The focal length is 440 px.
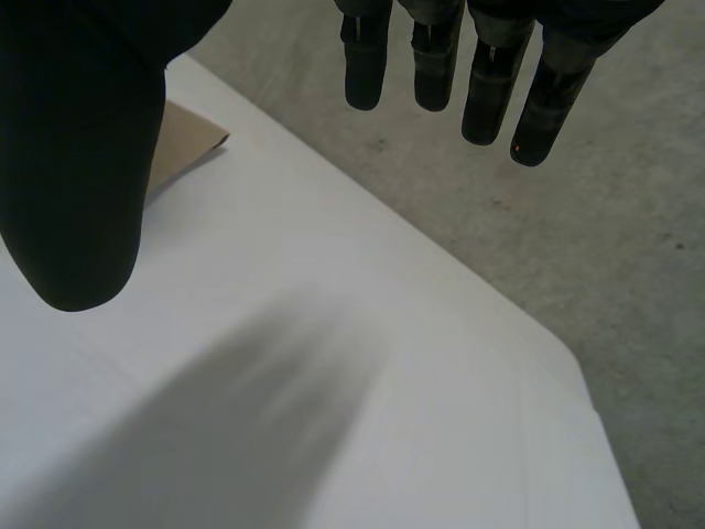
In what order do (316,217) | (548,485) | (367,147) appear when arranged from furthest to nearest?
(367,147), (316,217), (548,485)

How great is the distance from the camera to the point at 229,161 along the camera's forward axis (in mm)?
488

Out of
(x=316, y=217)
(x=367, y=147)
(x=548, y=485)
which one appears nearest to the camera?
(x=548, y=485)

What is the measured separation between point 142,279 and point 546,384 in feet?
1.486

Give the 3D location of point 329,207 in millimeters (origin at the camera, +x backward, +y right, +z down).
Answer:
(-552, -24, -67)

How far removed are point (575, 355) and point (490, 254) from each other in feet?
0.699

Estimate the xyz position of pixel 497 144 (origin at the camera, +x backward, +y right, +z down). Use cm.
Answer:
(-63.4, 21.8, -17.0)

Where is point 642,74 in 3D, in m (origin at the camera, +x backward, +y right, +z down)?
(-0.556, 0.380, -0.241)

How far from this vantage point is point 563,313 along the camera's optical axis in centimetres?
67.5

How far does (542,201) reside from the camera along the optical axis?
637 millimetres

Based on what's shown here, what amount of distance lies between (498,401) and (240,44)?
65.5 centimetres

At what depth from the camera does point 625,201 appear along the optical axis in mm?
604

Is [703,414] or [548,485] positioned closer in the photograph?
[548,485]

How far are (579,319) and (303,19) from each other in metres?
0.631

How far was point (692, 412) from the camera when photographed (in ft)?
2.159

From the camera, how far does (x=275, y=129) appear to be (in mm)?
688

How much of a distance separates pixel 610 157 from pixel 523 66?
0.173 metres

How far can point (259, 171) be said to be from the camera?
513mm

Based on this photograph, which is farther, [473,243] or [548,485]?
[473,243]

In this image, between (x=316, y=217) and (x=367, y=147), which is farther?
(x=367, y=147)

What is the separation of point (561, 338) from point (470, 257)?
0.193 metres

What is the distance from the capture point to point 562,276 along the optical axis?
0.659 metres

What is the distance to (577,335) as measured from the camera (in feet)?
2.225
